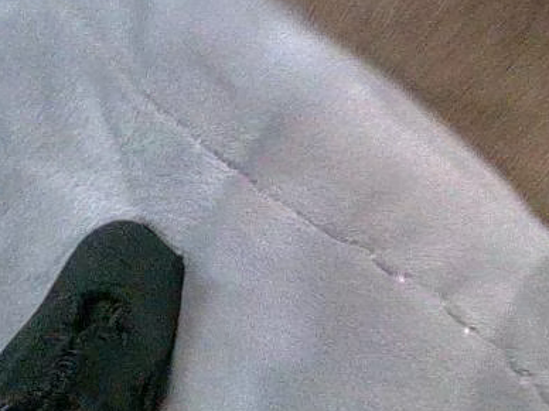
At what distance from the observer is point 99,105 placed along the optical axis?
0.327 ft

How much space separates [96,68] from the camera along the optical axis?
0.101m

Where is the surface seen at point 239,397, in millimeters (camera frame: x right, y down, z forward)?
(-5, 27, 81)

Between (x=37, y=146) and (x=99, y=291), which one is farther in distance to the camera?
(x=37, y=146)

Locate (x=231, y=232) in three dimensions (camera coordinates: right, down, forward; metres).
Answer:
(-0.007, 0.004, 0.091)

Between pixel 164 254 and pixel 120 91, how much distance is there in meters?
0.030

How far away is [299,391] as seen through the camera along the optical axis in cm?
8.1

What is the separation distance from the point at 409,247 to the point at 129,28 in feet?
0.198

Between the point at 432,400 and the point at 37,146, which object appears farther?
the point at 37,146

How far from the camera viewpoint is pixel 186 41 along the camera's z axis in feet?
0.328

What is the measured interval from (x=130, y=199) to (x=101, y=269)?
2.1 cm

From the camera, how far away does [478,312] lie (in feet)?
0.279

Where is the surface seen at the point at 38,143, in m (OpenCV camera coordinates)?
(-0.039, -0.010, 0.101)

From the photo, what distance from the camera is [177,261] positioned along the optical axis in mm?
89

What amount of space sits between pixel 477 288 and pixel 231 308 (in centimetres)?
3.8

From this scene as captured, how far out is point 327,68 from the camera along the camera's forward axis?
9.9 cm

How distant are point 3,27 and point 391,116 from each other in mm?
68

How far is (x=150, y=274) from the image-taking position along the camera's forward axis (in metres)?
0.084

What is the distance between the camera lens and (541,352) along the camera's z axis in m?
0.082

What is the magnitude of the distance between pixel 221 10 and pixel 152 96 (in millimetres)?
20
